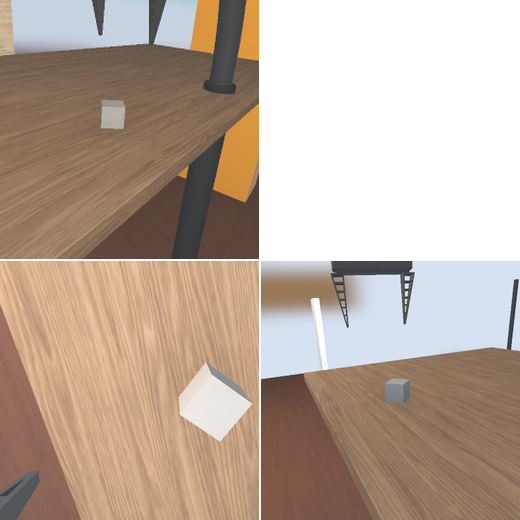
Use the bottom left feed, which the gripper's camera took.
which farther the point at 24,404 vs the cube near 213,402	point at 24,404
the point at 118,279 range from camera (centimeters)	25.3
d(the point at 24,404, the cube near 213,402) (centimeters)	116.5
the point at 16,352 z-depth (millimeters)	1239
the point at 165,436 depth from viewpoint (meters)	0.292
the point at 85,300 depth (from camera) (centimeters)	26.2
